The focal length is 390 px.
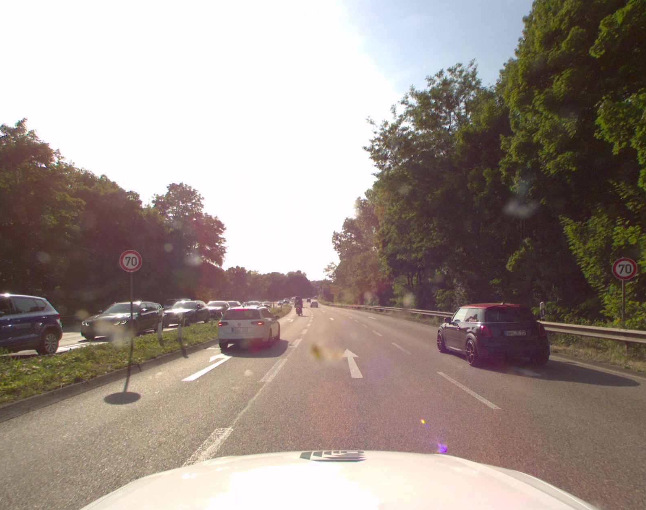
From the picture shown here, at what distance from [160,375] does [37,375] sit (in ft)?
7.31

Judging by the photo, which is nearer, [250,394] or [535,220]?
[250,394]

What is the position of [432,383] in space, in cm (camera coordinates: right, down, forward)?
(204, 236, 706)

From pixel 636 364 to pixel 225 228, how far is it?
67215 millimetres

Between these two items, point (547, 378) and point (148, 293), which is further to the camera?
point (148, 293)

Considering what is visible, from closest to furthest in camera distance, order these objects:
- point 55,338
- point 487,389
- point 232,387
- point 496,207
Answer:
point 487,389 → point 232,387 → point 55,338 → point 496,207

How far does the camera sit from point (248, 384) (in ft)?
24.0

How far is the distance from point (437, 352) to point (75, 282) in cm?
4100

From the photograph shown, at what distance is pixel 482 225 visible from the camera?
2250 cm

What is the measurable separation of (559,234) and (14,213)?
3229 cm

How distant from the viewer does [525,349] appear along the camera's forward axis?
6.77 metres

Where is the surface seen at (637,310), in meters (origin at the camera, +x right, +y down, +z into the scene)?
(9.50, 1.68, 11.67)

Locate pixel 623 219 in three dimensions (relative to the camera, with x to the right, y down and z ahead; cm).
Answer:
(979, -109, 1290)

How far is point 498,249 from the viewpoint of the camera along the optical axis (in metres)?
24.4

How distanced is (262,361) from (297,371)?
1946mm

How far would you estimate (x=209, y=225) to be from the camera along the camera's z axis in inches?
2616

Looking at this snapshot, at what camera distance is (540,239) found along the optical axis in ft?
63.4

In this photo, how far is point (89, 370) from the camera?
26.1 ft

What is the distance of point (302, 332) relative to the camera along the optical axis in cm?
2003

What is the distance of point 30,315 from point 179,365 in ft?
12.1

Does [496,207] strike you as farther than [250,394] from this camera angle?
Yes

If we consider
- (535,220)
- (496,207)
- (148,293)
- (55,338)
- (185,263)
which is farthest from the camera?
(185,263)

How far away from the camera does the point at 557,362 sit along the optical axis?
8.05 metres
